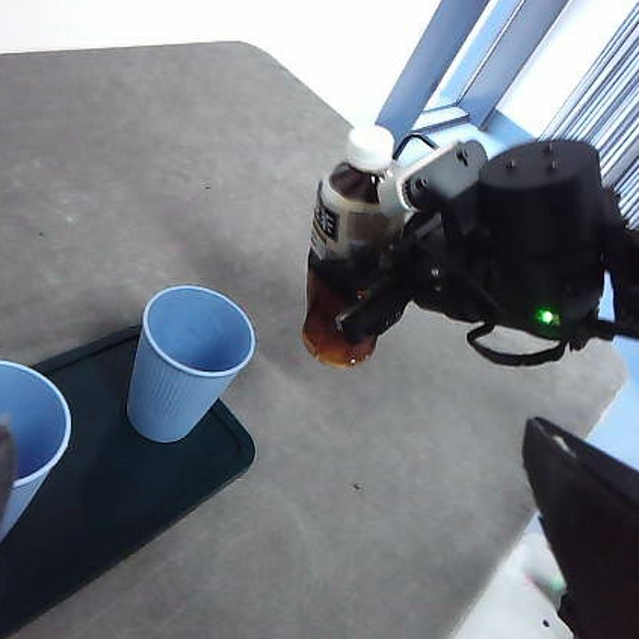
**Question:** The blue cup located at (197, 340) is fixed in place; which horizontal direction should the bottle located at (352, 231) be shifted to reach it?
**Answer:** left

**Question:** Which direction should the gripper move sideways to give the cap located at (369, 141) a wide berth?
**Answer:** left

**Question:** Up or down in the image: which way must the blue cup move to reach the bottle?
**Answer:** up

**Question:** gripper goes 0.9 m forward, fingertips short of the bottle? True or false?
**Answer:** false

**Question:** For reaching the cap located at (369, 141), does the blue cup go up or down in the picture?
**Answer:** up

